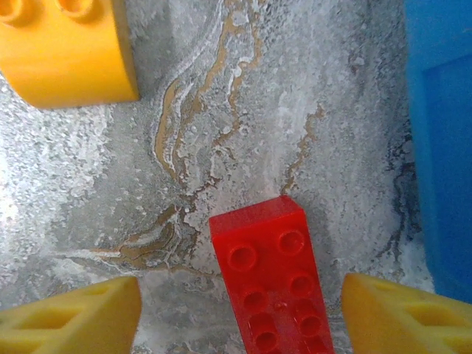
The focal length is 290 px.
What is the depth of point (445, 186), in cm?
7.9
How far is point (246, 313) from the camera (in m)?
0.097
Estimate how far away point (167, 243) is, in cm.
10.9
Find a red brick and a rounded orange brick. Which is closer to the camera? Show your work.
Red brick: pixel (269, 291), depth ≈ 9.7 cm
Rounded orange brick: pixel (63, 48), depth ≈ 7.5 cm
Compare the depths: 7.5 < 9.7
Answer: rounded orange brick
